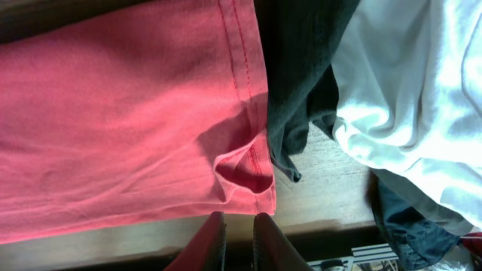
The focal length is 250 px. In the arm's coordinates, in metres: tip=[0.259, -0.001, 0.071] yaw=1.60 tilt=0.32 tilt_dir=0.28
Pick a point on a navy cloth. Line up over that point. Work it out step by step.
Navy cloth: pixel (420, 242)
Spot straight below the gripper: (229, 110)
Error right in the image: about 0.171 m
Error up in the image: about -0.132 m
Image right, in the arm's axes = (cos(yaw), sin(yaw)) = (cos(1.60), sin(1.60)) = (-0.029, 1.000)
Image up, in the arm's axes = (-sin(yaw), cos(yaw)) = (-1.000, -0.029)
Move = error right * image right + error up * image up = 0.171 * (-0.029, 1.000) + (-0.132) * (-1.000, -0.029) = (0.127, 0.175) m
Goal = tip + move = (0.259, -0.001) + (0.127, 0.175) = (0.386, 0.174) m
Distance to move = sqrt(0.127^2 + 0.175^2) = 0.216 m
Lined up before the move (within 0.02 m)? 0.216 >= 0.02, so no
